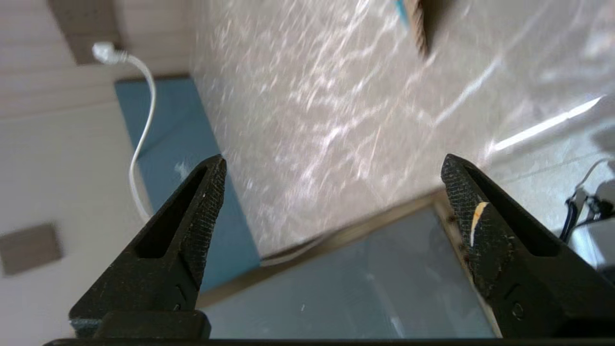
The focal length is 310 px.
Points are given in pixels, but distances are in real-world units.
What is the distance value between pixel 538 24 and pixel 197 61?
700mm

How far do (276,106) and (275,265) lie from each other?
589mm

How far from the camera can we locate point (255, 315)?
0.839 metres

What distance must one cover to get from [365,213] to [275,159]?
0.667 feet

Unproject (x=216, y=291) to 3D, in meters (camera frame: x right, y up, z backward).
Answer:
(-0.235, -0.311, -0.808)

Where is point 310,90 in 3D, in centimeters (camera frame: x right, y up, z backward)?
(0.4, 8.8, -32.8)

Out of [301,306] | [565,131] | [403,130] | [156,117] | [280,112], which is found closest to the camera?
[565,131]

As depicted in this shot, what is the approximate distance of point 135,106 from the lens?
0.709 m

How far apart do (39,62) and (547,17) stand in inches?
31.35

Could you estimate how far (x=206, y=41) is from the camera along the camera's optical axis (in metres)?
0.609

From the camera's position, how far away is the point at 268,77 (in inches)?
16.01

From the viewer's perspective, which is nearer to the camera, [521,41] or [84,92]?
[521,41]

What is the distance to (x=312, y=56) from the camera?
307 mm

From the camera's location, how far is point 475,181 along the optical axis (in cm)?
10.1

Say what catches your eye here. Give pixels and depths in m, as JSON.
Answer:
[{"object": "scrap", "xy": [415, 21], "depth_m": 0.175}]

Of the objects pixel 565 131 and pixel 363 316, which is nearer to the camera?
pixel 565 131

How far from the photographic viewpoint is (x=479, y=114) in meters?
0.176

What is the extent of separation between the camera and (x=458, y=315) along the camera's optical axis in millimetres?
1089
